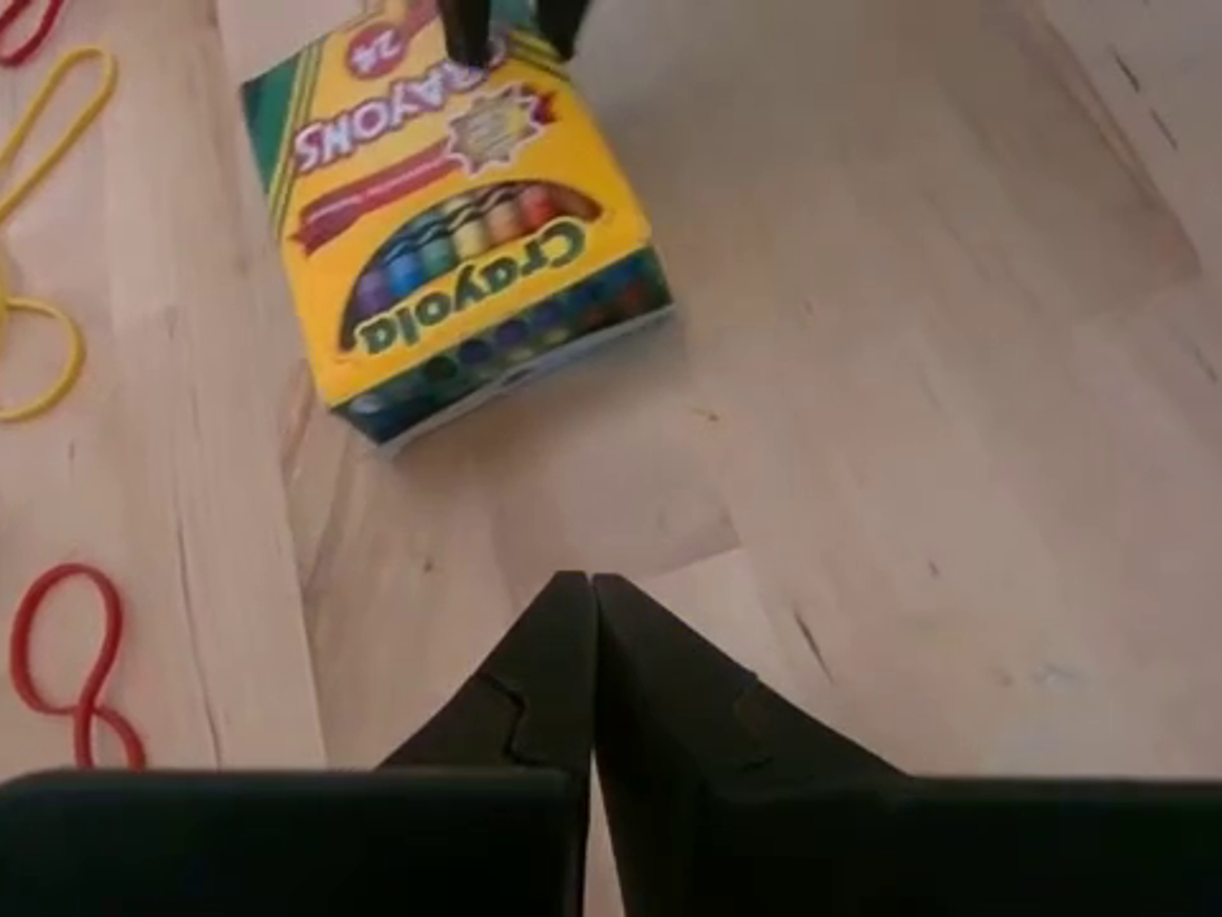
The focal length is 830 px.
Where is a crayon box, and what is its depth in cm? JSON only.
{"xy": [467, 217], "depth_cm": 16.6}
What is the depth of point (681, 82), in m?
0.192
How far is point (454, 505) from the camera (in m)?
0.175
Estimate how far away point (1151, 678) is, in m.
0.127
